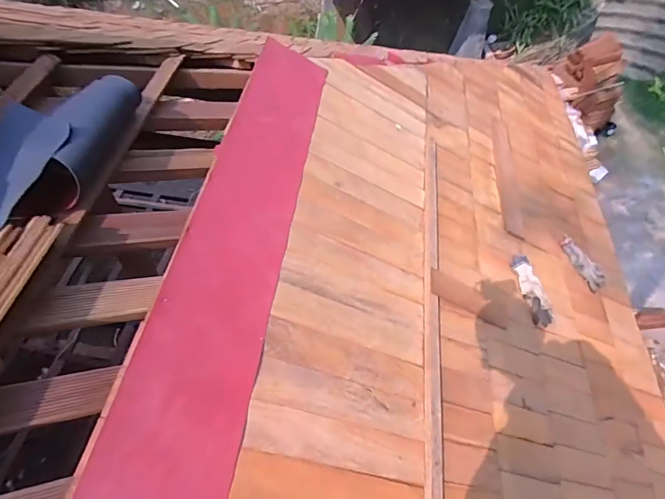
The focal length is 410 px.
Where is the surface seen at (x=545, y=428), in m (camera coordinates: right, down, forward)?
(0.541, 0.453, 1.028)

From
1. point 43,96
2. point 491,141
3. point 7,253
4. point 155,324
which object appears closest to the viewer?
point 7,253

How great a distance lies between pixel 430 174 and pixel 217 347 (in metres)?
0.846

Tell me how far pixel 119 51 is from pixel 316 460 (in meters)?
0.965

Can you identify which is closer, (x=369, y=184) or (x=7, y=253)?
(x=7, y=253)

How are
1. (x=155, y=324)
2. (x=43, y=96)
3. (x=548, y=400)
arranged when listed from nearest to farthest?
(x=155, y=324) → (x=43, y=96) → (x=548, y=400)

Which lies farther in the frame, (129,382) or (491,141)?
(491,141)

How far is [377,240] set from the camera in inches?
39.80

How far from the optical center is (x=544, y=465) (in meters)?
0.966

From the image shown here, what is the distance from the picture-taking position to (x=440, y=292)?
41.64 inches

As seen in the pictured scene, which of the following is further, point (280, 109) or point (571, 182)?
point (571, 182)

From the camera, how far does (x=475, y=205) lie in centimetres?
134.3

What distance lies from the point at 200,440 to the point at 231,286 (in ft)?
0.947

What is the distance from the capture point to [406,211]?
1148 millimetres

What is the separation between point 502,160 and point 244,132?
3.264ft

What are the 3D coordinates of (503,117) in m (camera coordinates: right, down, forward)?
(0.715, -0.552, 1.692)

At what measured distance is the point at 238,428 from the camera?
2.228ft

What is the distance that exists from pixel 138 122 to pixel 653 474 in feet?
5.202

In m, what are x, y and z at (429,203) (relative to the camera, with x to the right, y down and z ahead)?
(0.287, -0.138, 1.203)

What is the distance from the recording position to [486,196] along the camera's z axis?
139.0 cm

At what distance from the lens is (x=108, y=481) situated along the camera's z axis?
553mm

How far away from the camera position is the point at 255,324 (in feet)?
2.585

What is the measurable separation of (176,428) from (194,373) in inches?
3.54
